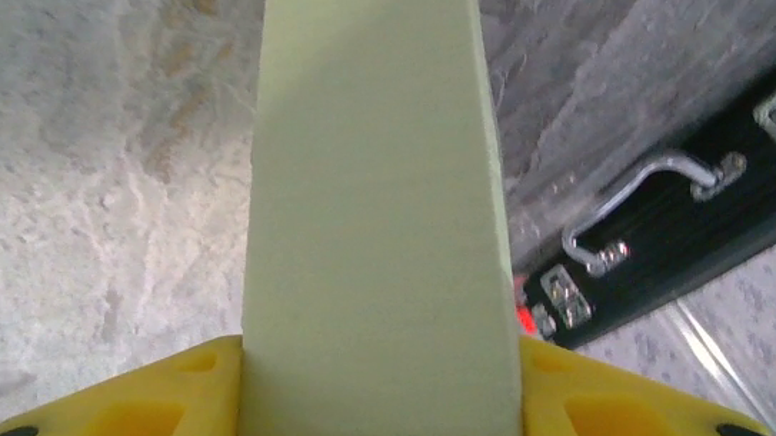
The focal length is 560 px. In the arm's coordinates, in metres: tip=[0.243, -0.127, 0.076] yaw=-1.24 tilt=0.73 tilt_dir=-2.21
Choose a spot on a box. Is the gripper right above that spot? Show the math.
Box: pixel (376, 229)
Spot straight below the gripper: (232, 83)
Error right in the picture: about 0.008 m
Error up in the picture: about 0.023 m (as if seen from straight overhead; perspective puts the point's pixel below the landing spot)
Picture right, in the arm's axes = (cos(yaw), sin(yaw)) = (cos(-1.24), sin(-1.24)) = (0.325, -0.946)
Picture up, in the arm's axes = (-sin(yaw), cos(yaw)) = (0.946, 0.325)
Move = error right * picture right + error up * picture up = 0.008 * (0.325, -0.946) + 0.023 * (0.946, 0.325) = (0.024, 0.000) m
New position = tip + move = (0.243, -0.127) + (0.024, 0.000) = (0.267, -0.127) m
Distance to move = sqrt(0.024^2 + 0.000^2) = 0.024 m
Lined up (within 0.02 m)? 0.024 >= 0.02, so no
